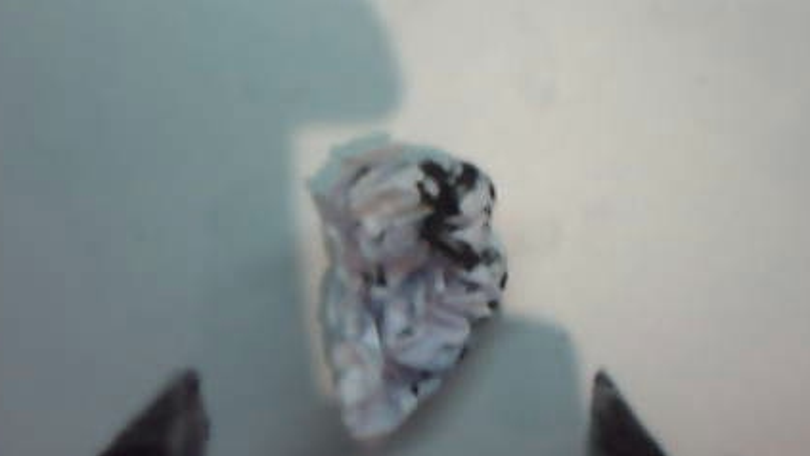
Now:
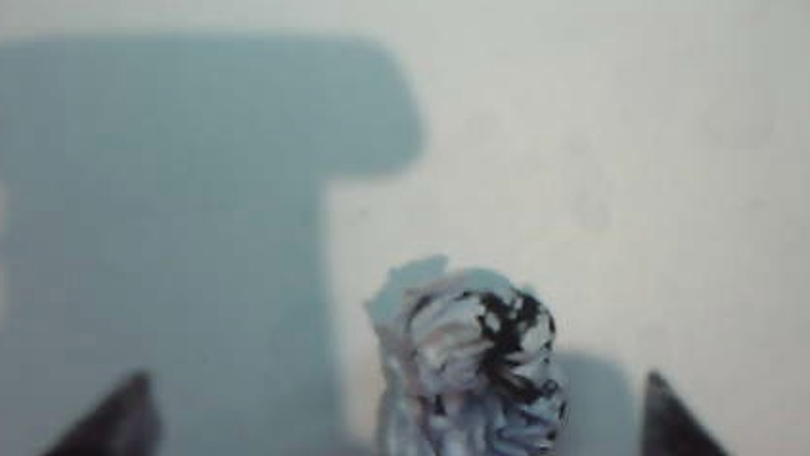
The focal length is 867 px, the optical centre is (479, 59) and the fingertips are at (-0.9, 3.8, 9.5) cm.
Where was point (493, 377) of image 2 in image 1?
[433, 242]
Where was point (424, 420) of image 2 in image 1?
[365, 294]
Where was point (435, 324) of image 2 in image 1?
[373, 191]
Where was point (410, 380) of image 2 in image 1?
[350, 250]
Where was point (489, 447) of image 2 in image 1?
[429, 314]
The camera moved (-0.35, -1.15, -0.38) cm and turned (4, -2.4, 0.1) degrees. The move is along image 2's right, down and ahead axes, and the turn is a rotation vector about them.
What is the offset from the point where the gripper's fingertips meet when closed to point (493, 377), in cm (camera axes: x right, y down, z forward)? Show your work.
In image 1: (433, 242)
Lens distortion: small
Without the rotation = (433, 242) rotated by (-4, 2.4, -0.1) degrees = (469, 306)
Disparity in y = 306 - 377 = -71 px
Pixels from centre = 306 - 59 = 247 px
Depth = (focal length * move down - pixels from centre * move ahead) / disparity = (867 * (-1.15) - 247 * (-0.38)) / (-71) = (-997.05 - (-93.86)) / (-71) = -903.19 / (-71) = 12.7 cm
Right of the camera = (x - centre x) * depth / focal length = (493 - 479) * 12.7 / 867 = 0.2 cm
Down from the camera = (y - centre y) * depth / focal length = (377 - 59) * 12.7 / 867 = 4.7 cm
Offset = (right, down, depth) - fingertips = (0.2, 4.7, 12.7) - (-0.9, 3.8, 9.5) = (1.1, 0.9, 3.2) cm
Between the fingers? no
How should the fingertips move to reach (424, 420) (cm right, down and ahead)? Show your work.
In image 1: (365, 294)
Lens distortion: small
Without the rotation = (365, 294) rotated by (-4, 2.4, -0.1) degrees = (400, 359)
Disparity in y = 359 - 420 = -61 px
Pixels from centre = 359 - 59 = 300 px
Depth = (focal length * move down - pixels from centre * move ahead) / disparity = (867 * (-1.15) - 300 * (-0.38)) / (-61) = (-997.05 - (-114)) / (-61) = -883.05 / (-61) = 14.5 cm
Right of the camera = (x - centre x) * depth / focal length = (424 - 479) * 14.5 / 867 = -0.9 cm
Down from the camera = (y - centre y) * depth / focal length = (420 - 59) * 14.5 / 867 = 6.0 cm
Offset = (right, down, depth) - fingertips = (-0.9, 6.0, 14.5) - (-0.9, 3.8, 9.5) = (0.0, 2.2, 5.0) cm
Between the fingers? no
